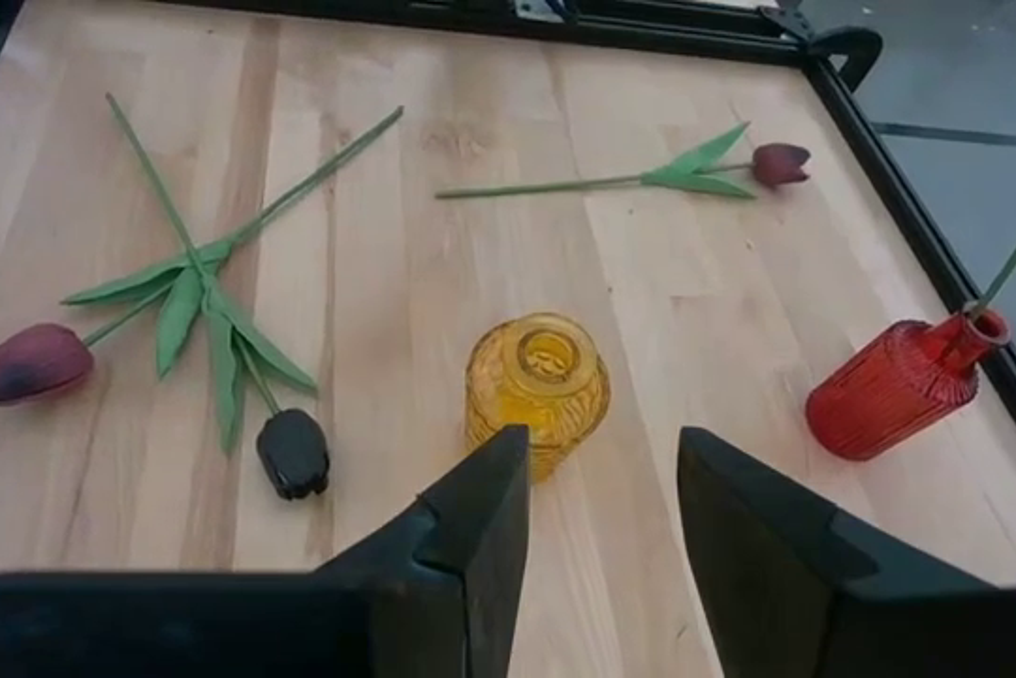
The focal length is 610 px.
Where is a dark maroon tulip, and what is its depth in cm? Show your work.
Location: (40, 364)
Opposite edges: (15, 336), (45, 397)
Size in pixels = √((45 - 15)² + (397 - 336)²) = 68 px
Actual size ≈ 3.3 cm
Distance from the camera = focal length · actual size / size in pixels = 610 · 3.3 / 68 = 29.6 cm
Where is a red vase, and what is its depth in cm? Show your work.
Location: (905, 383)
Opposite edges: (814, 432), (1003, 320)
Size in pixels = √((1003 - 814)² + (432 - 320)²) = 220 px
Actual size ≈ 13.0 cm
Distance from the camera = focal length · actual size / size in pixels = 610 · 13.0 / 220 = 36.0 cm
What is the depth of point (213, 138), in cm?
43.7
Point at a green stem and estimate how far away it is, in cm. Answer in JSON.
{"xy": [106, 330], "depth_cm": 34.2}
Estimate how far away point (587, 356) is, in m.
0.29
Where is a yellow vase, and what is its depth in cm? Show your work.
Location: (537, 383)
Opposite edges: (470, 359), (597, 423)
Size in pixels = √((597 - 470)² + (423 - 359)²) = 142 px
Actual size ≈ 6.8 cm
Distance from the camera = focal length · actual size / size in pixels = 610 · 6.8 / 142 = 29.2 cm
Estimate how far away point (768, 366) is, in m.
0.44
